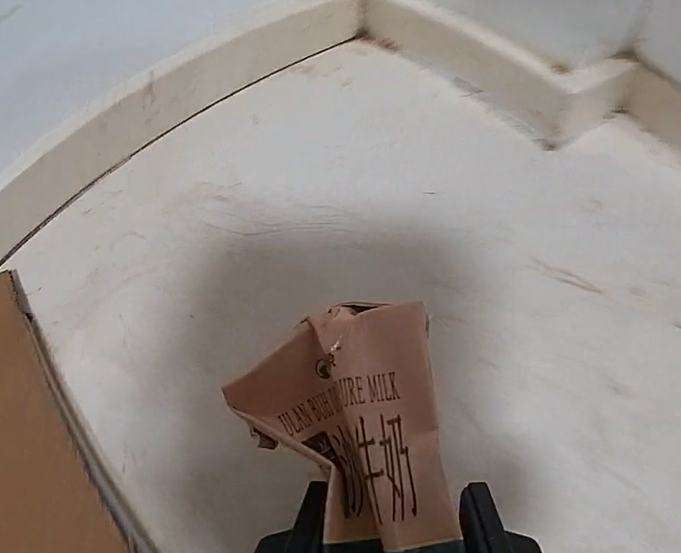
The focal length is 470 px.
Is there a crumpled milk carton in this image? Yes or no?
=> Yes.
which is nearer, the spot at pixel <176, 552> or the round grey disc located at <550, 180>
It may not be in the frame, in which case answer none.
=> none
